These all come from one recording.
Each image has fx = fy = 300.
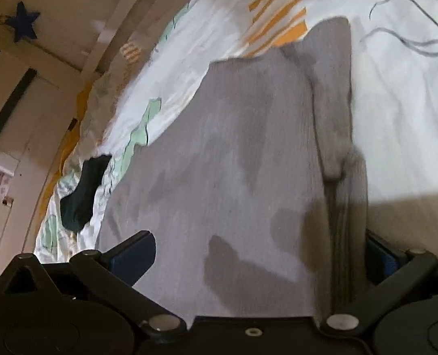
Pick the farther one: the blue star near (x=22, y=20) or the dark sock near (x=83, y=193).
the blue star
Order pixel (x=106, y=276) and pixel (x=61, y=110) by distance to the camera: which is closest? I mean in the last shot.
pixel (x=106, y=276)
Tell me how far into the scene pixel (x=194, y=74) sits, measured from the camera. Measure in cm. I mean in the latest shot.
47.4cm
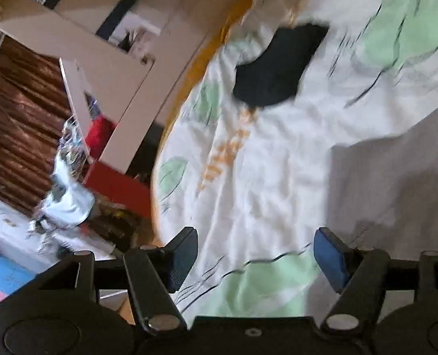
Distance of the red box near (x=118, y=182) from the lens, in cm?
106.3cm
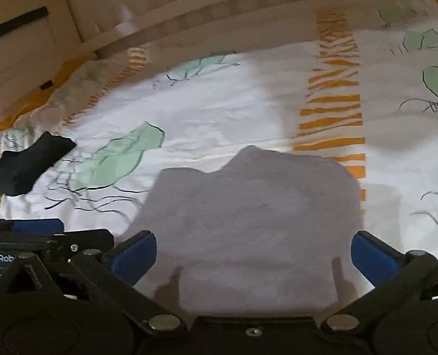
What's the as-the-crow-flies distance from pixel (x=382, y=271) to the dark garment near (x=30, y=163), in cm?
82.0cm
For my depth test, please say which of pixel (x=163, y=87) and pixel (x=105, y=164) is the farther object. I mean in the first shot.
pixel (x=105, y=164)
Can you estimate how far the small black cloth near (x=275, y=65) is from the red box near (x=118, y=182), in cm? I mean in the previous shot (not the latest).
70.9cm
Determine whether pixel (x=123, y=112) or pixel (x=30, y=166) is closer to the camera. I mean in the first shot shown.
pixel (x=123, y=112)
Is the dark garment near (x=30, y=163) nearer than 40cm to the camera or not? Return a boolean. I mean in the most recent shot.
false
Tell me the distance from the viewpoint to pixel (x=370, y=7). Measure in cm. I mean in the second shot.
47.4cm
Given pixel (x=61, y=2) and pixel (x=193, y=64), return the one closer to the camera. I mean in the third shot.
pixel (x=193, y=64)
